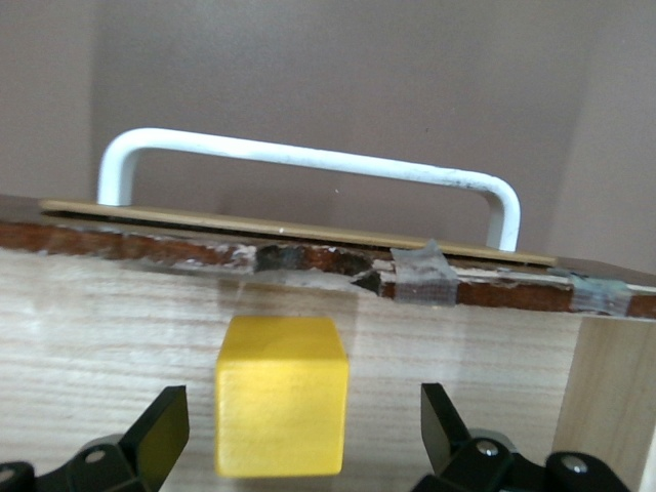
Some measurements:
The vertical direction in the image that takes the gripper away from the handle is down.
In the camera's frame, moving the block at pixel <281, 408> to where the handle at pixel <308, 159> is takes 0.9 cm to the right, 8.9 cm up and 1.0 cm forward.
